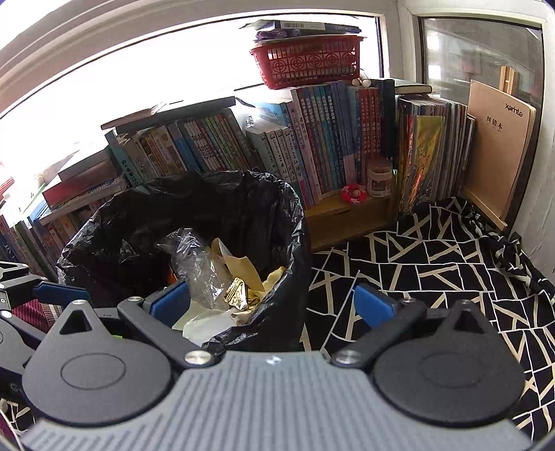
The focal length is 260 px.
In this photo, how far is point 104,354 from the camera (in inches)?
1.93

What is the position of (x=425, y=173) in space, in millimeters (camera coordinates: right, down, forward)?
(320, -104, 476)

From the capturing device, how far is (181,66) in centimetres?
52.2

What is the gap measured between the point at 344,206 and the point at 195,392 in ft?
1.591

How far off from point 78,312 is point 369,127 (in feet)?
1.736

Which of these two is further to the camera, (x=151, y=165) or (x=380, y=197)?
(x=380, y=197)

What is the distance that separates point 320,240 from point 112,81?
2.101 ft

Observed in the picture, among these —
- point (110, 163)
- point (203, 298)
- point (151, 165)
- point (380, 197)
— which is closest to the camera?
point (203, 298)

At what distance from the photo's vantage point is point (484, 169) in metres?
0.430

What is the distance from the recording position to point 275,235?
1.082 feet

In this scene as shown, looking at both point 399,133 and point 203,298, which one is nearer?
point 203,298

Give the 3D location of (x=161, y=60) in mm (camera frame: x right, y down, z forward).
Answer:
(-278, -398, 497)

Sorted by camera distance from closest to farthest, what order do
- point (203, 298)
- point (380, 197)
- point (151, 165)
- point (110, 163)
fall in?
point (203, 298) < point (110, 163) < point (151, 165) < point (380, 197)

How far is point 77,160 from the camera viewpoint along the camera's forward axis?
34.0 centimetres

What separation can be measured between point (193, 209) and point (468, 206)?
0.594 metres

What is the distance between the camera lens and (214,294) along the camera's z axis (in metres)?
0.284

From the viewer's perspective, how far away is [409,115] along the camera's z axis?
0.411 m

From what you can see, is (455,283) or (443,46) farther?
(443,46)

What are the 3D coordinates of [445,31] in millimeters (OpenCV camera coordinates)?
(436, -488, 409)

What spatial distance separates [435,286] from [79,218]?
0.670 metres

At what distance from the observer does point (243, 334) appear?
0.159 m

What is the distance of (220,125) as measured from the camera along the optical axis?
0.429 meters

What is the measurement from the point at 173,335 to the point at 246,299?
0.210 meters
